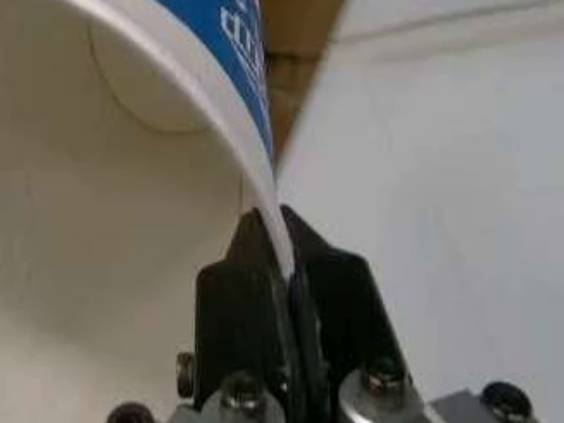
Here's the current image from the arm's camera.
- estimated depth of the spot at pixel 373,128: 42.9cm
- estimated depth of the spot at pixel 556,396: 28.1cm
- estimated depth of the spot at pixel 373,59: 48.0cm
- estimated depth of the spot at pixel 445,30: 47.6cm
